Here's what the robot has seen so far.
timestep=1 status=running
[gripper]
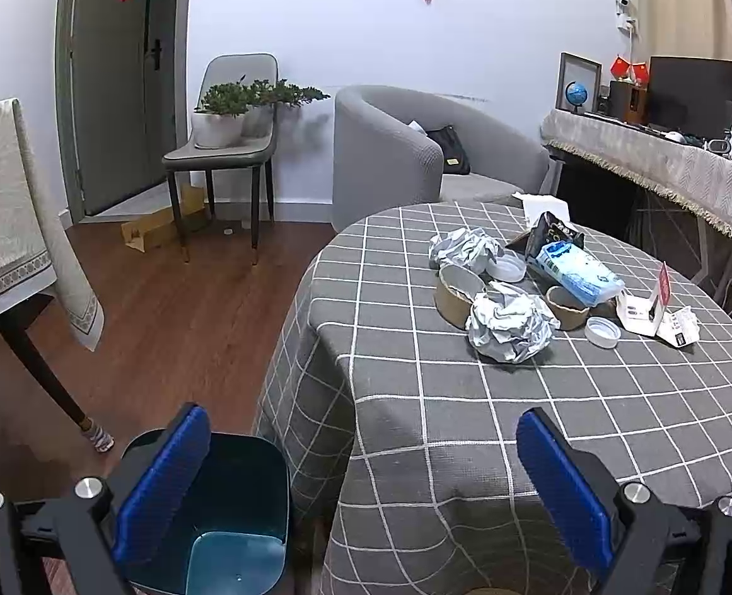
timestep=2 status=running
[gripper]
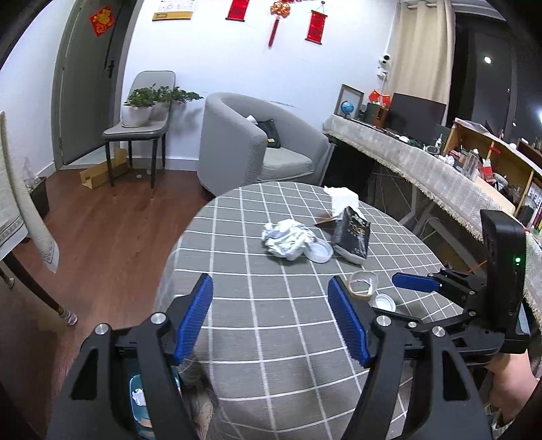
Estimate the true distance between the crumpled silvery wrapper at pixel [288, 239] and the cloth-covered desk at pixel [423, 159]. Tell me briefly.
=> I'd say 0.98 meters.
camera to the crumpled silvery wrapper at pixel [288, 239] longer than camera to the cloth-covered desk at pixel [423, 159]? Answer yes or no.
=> no
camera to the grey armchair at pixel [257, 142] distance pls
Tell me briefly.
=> It's about 0.84 meters away.
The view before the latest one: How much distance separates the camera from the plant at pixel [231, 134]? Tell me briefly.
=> 1.35 meters or so.
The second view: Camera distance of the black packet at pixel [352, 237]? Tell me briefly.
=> It's about 0.28 meters away.
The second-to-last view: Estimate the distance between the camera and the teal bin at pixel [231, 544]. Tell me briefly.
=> Somewhere near 0.55 meters.
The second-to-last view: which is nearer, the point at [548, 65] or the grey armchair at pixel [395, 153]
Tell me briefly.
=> The grey armchair at pixel [395, 153], it seems.
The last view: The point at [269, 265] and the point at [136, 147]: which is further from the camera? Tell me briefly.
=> I think the point at [136, 147].
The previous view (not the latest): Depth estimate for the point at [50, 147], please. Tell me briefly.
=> Approximately 1.52 meters.
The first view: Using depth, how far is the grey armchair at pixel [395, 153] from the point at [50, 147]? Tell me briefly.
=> Straight line: 1.97 meters.
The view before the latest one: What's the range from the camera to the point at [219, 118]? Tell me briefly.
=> Somewhere near 1.28 meters.
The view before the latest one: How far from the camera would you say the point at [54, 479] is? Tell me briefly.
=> That's 0.58 meters.
